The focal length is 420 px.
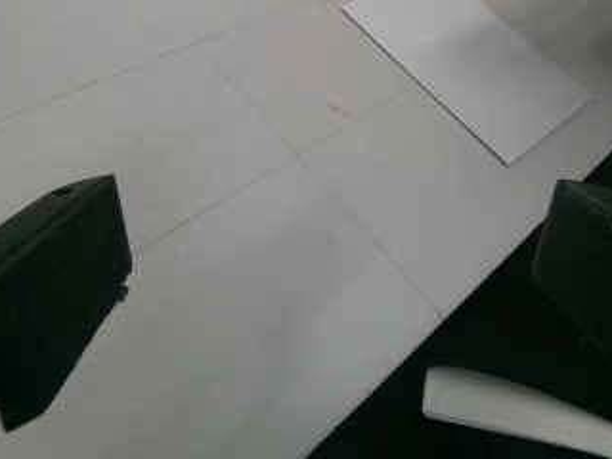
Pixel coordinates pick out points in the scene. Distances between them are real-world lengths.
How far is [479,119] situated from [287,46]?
124mm

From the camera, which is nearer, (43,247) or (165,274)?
(43,247)

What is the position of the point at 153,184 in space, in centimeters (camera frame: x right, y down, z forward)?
(-7.1, -2.1, 19.3)

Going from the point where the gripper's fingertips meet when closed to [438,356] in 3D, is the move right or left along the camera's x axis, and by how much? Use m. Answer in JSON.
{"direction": "right", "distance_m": 0.060}

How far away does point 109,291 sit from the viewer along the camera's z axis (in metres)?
0.082

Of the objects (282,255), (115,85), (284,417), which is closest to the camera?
(284,417)

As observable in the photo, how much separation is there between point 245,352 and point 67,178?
11.2 centimetres

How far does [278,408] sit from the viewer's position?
0.163 m

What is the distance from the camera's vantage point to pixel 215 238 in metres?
0.188

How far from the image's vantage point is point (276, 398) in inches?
6.45

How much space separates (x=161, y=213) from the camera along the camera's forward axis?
7.39 inches

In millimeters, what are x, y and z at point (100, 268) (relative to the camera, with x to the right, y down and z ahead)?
(-39, 8, 79)

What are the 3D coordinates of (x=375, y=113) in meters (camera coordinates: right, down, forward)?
(0.040, -0.067, 0.239)

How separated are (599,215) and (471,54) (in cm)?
24.3

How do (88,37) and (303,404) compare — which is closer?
(303,404)

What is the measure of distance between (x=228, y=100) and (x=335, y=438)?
0.172 meters

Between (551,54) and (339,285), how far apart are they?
0.244 m

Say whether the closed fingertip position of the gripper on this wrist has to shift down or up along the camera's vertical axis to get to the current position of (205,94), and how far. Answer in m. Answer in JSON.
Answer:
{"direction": "up", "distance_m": 0.068}

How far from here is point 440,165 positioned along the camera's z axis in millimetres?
232

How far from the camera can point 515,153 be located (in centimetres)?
24.6

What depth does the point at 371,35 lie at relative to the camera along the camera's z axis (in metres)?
0.267

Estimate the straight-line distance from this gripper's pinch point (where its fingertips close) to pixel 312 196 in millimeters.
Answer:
100

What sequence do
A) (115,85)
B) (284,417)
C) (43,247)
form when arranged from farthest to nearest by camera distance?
(115,85)
(284,417)
(43,247)

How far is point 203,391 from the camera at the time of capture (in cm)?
16.0

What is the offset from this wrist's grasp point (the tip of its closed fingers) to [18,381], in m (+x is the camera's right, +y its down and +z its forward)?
(-0.046, 0.027, -0.048)

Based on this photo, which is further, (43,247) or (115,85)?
(115,85)

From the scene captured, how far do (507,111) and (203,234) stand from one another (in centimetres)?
20.3
